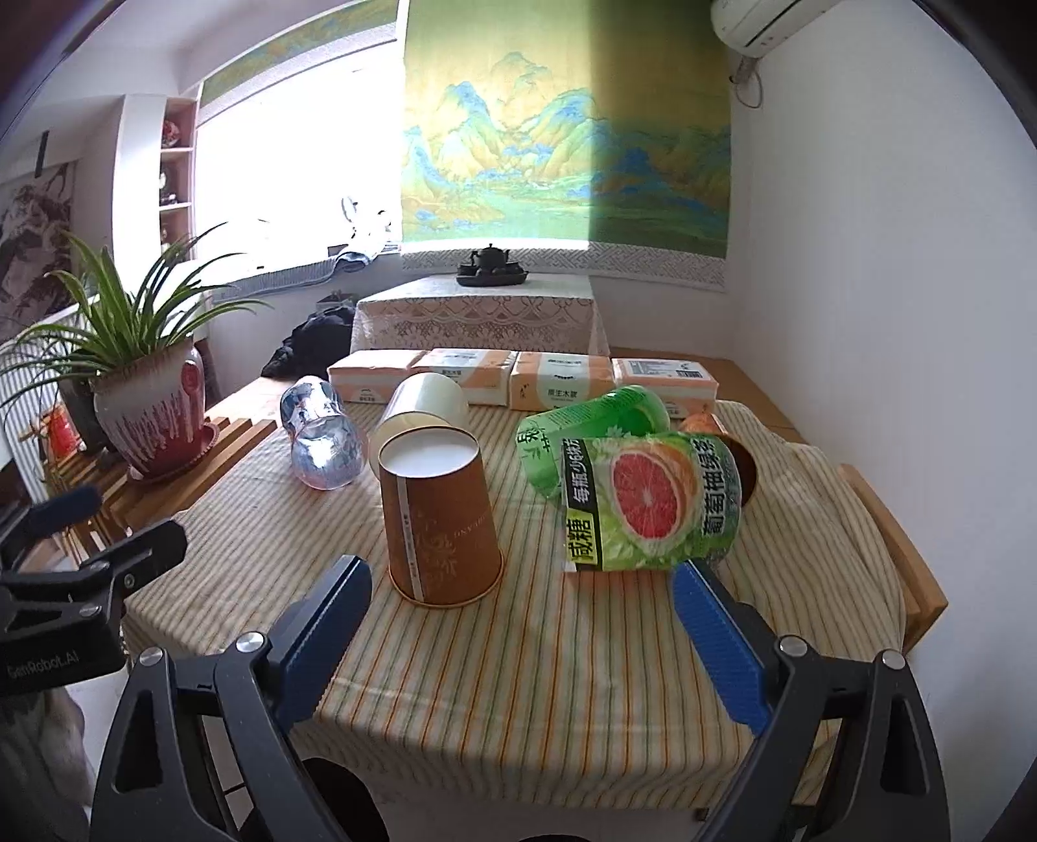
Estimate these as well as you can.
(1) What distance is the cup located at column 441, row 536 from the camera at, in mm?
Solution: 192 mm
(2) From end to end, how long is the cup located at column 441, row 536, in mm?
Solution: 102 mm
(3) need width of the cup located at column 441, row 536
Answer in mm.
Solution: 56 mm
(4) From this vantage point, how far off is the green bottle, in mm?
Solution: 304 mm
